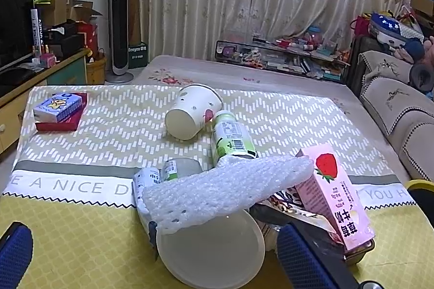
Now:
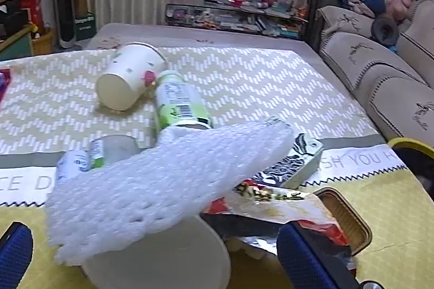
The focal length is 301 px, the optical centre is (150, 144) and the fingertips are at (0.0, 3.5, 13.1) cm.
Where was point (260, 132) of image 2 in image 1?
[291, 161]
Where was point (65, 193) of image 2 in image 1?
[159, 191]
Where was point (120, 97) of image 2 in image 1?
[185, 129]
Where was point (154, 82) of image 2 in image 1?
[212, 119]
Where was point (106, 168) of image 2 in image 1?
[184, 178]
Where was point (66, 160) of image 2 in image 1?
[143, 173]
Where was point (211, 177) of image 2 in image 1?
[258, 185]
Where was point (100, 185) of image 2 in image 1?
[185, 187]
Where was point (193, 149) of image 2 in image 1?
[246, 169]
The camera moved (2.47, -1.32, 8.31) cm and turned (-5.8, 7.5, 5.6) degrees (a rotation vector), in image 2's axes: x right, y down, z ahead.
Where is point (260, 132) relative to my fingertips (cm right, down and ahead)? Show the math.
Same point in image 1: (291, 161)
Lens distortion: too large to triangulate
Depth by eye ≈ 15.5 cm
Right of the camera ≈ 6.0 cm
Down from the camera ≈ -0.6 cm
Offset = (right, down, depth) − fingertips = (6.0, -0.6, 15.5) − (0.0, 3.5, 13.1) = (6.0, -4.1, 2.4) cm
Would closing now pinch that exact spot? no
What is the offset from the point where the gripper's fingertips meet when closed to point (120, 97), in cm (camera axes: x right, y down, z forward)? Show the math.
Same point in image 1: (185, 129)
Lens distortion: small
Without the rotation = (185, 129) rotated by (5.8, -7.5, -5.6) degrees = (143, 97)
Shift in x = 143 − 120 = 23 px
Pixels from centre = 143 − 150 = -7 px
Depth = (focal length × move right − pixels from centre × move ahead) / shift = (301 × 2.47 − (-7) × 8.31) / 23 = (743.47 − (-58.17)) / 23 = 801.64 / 23 = 34.9 cm
Right of the camera = (x − centre x) × depth / focal length = (120 − 150) × 34.9 / 301 = -3.5 cm
Down from the camera = (y − centre y) × depth / focal length = (97 − 144) × 34.9 / 301 = -5.4 cm
Offset = (right, down, depth) − fingertips = (-3.5, -5.4, 34.9) − (0.0, 3.5, 13.1) = (-3.5, -8.9, 21.8) cm
Would closing now pinch that exact spot? no
